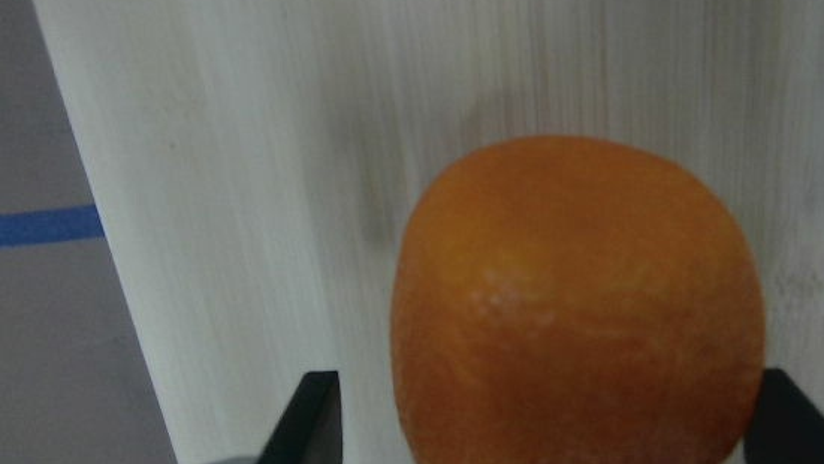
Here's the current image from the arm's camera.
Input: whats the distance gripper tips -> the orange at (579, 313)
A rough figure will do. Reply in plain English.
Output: Distance from the claw tips to the orange at (579, 313) is estimated at 0.06 m.
